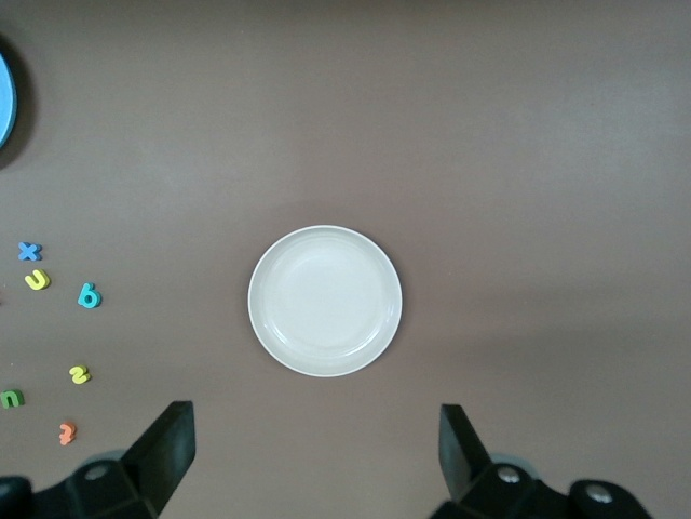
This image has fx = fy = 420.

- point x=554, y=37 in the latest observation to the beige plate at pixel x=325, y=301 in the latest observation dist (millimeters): 441
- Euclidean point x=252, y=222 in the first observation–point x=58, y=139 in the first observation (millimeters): 279
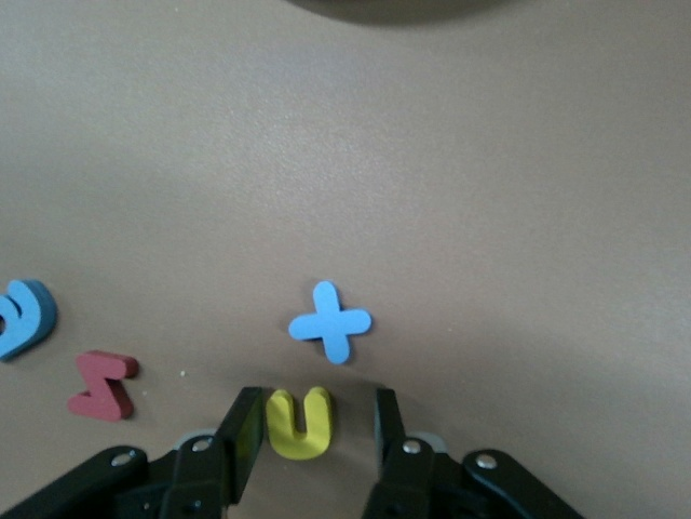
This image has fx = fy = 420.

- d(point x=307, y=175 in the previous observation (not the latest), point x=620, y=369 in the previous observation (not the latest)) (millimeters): 494
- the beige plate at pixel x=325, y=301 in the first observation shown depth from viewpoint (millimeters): 557
